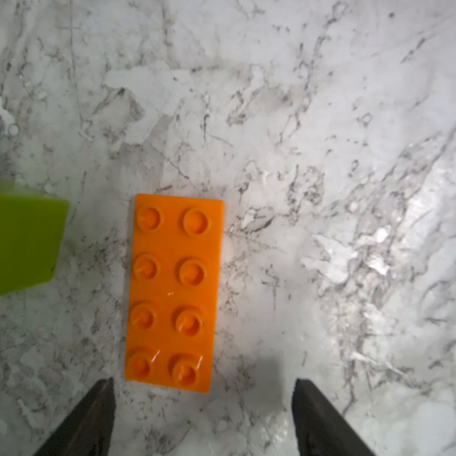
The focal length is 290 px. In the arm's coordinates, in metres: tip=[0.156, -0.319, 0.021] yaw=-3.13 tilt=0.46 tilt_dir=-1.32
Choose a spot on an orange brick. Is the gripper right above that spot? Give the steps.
Orange brick: pixel (178, 225)
Where the gripper would land: (200, 385)
Offset right in the image ≈ -0.007 m
Offset up in the image ≈ 0.051 m
Image right, in the arm's axes = (cos(yaw), sin(yaw)) = (cos(-3.13), sin(-3.13)) = (-1.000, -0.012)
Image up, in the arm's axes = (-sin(yaw), cos(yaw)) = (0.012, -1.000)
Move = offset right × image right + offset up × image up = -0.007 × (-1.000, -0.012) + 0.051 × (0.012, -1.000) = (0.008, -0.051) m
Goal = tip + move = (0.156, -0.319) + (0.008, -0.051) = (0.164, -0.370) m
Distance to move = √(0.008² + (-0.051)²) = 0.052 m
Lined up (within 0.02 m)? 0.052 ≥ 0.02, so no
